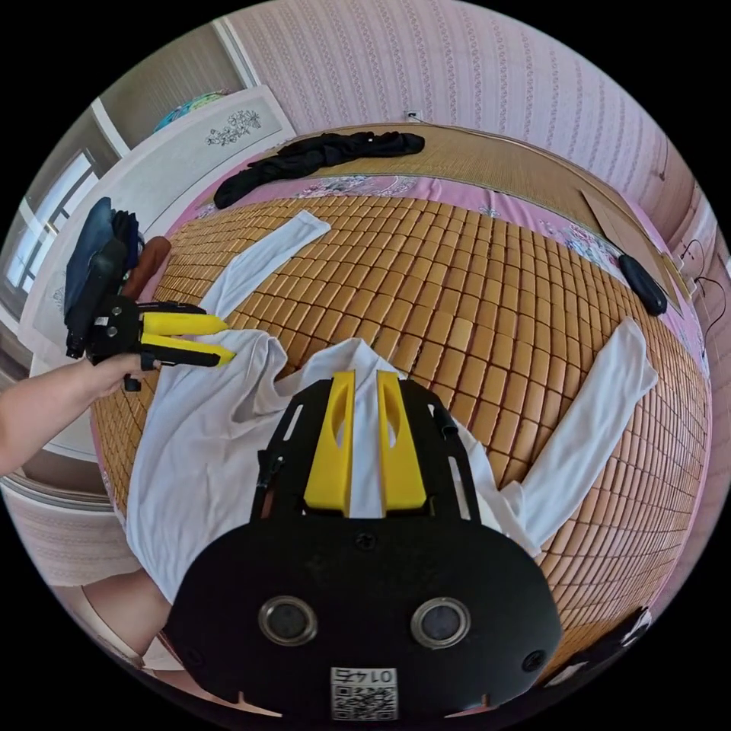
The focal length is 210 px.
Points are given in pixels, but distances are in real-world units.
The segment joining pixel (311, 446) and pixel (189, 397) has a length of 27.4 centimeters.
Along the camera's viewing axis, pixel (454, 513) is 5.3 centimeters out.
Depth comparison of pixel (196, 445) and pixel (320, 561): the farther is pixel (196, 445).
